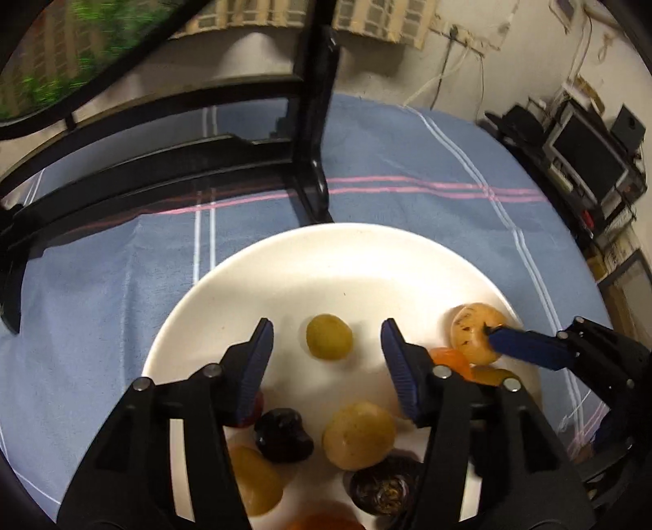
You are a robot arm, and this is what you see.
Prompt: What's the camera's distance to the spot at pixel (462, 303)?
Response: I'd estimate 15.9 centimeters.

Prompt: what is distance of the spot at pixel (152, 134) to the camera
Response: The camera is 23.0 centimeters from the spot at pixel (152, 134).

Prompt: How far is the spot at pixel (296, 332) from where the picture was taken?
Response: Maybe 14.3 centimeters.

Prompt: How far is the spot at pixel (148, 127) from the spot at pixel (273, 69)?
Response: It's about 56.1 centimeters.

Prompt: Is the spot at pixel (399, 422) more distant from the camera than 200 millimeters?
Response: No.

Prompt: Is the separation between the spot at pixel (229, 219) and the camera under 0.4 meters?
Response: Yes.

